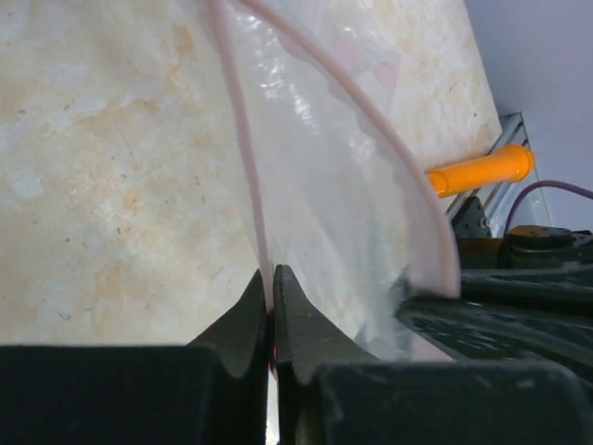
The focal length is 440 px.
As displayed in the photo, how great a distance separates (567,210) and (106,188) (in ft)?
2.355

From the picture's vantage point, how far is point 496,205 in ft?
1.984

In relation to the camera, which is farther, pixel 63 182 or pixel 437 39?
pixel 437 39

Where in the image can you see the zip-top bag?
[335,209]

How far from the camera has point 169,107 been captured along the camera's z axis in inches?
10.75

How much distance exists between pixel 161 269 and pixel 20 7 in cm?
15.9

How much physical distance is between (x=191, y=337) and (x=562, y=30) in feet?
1.993

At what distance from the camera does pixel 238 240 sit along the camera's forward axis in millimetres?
307

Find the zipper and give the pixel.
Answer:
[247, 158]

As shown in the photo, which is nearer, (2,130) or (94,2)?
(2,130)

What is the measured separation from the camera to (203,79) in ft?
0.954

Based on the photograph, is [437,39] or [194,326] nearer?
[194,326]

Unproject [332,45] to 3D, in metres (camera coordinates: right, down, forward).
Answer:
(0.032, -0.157, 0.388)

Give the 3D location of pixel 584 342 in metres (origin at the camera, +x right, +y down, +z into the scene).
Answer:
(0.079, 0.033, 0.123)

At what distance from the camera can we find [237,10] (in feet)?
1.017

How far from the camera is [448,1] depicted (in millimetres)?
540

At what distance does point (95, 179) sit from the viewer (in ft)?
0.786

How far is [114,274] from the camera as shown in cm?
24.5

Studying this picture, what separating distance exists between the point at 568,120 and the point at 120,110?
2.080 ft
